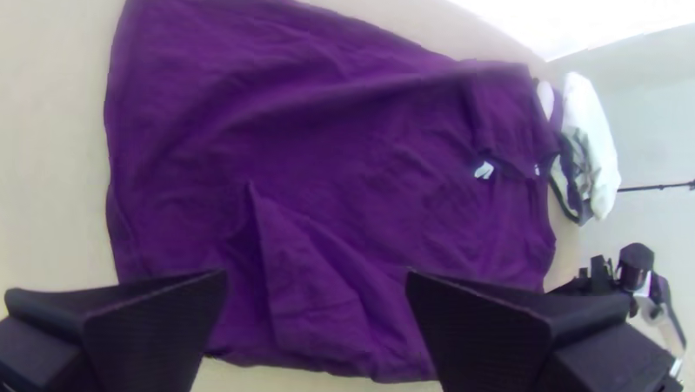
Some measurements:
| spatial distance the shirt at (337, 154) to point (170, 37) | 174mm |
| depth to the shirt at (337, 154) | 252mm |
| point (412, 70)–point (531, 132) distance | 262mm |
